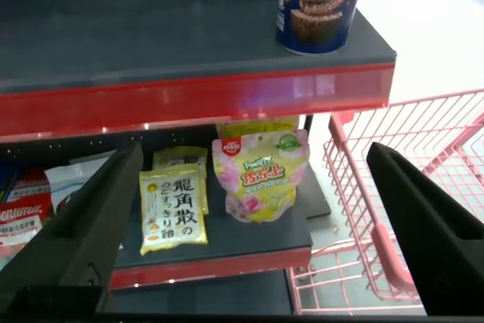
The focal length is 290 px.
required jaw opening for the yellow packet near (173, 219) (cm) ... 12
